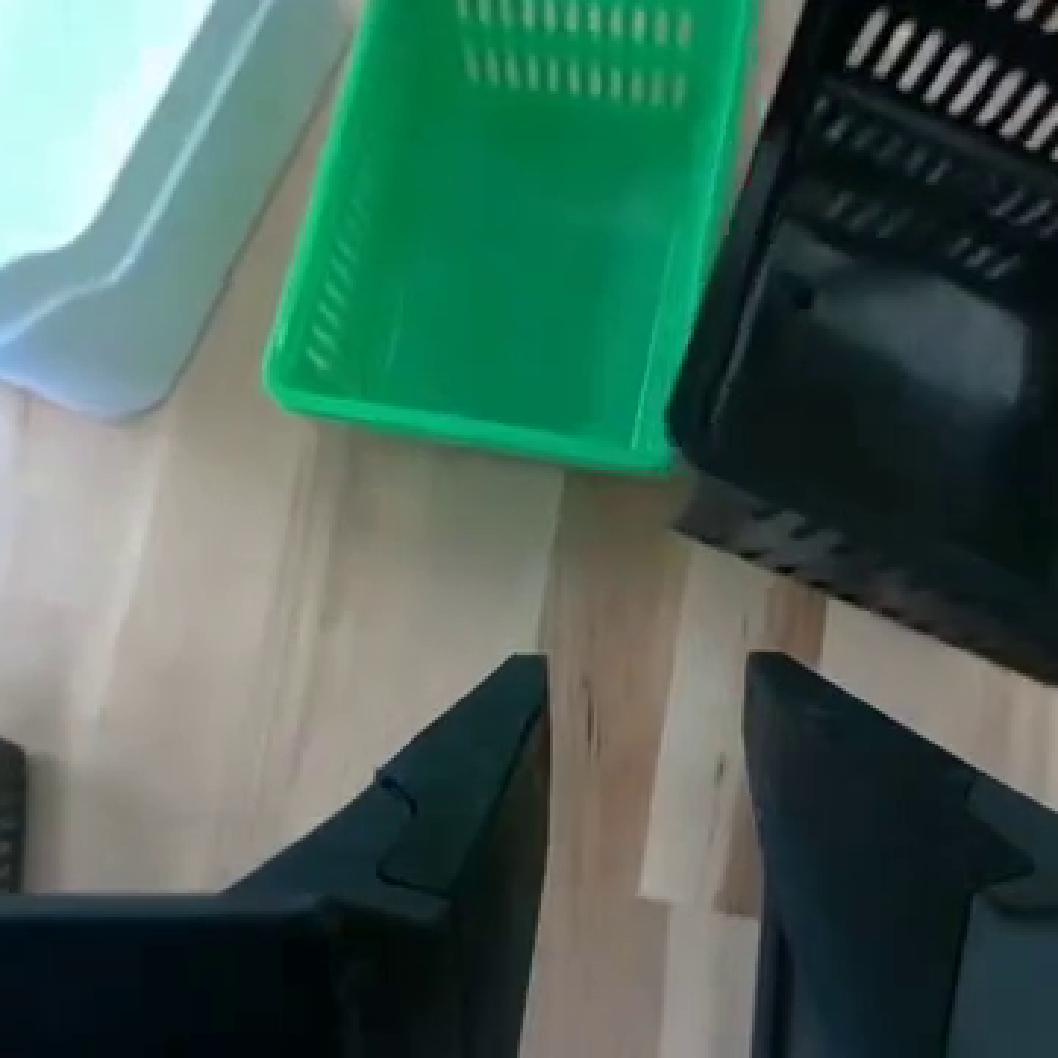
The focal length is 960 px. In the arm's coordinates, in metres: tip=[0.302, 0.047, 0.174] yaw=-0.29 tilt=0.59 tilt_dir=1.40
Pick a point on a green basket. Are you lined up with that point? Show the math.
Green basket: at (489, 310)
Going straight down, the gripper lands at: (654, 742)
Gap right in the picture ≈ -0.053 m
Gap up in the picture ≈ 0.143 m
Picture right, in the arm's axes = (cos(yaw), sin(yaw)) = (cos(-0.29), sin(-0.29)) = (0.958, -0.286)
Picture up, in the arm's axes = (-sin(yaw), cos(yaw)) = (0.286, 0.958)
Move = gap right · picture right + gap up · picture up = -0.053 · (0.958, -0.286) + 0.143 · (0.286, 0.958) = (-0.010, 0.152) m
New position = tip + move = (0.302, 0.047) + (-0.010, 0.152) = (0.292, 0.199) m
Distance to move = √((-0.010)² + 0.152²) = 0.152 m
Lined up (within 0.02 m)? 0.152 ≥ 0.02, so no
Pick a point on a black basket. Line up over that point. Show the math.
Black basket: at (1018, 421)
Going straight down, the gripper lands at: (654, 742)
Gap right in the picture ≈ 0.117 m
Gap up in the picture ≈ 0.100 m
Picture right, in the arm's axes = (cos(yaw), sin(yaw)) = (cos(-0.29), sin(-0.29)) = (0.958, -0.286)
Picture up, in the arm's axes = (-sin(yaw), cos(yaw)) = (0.286, 0.958)
Move = gap right · picture right + gap up · picture up = 0.117 · (0.958, -0.286) + 0.100 · (0.286, 0.958) = (0.141, 0.062) m
New position = tip + move = (0.302, 0.047) + (0.141, 0.062) = (0.443, 0.109) m
Distance to move = √(0.141² + 0.062²) = 0.154 m
Lined up before moving (within 0.02 m)? 0.154 ≥ 0.02, so no
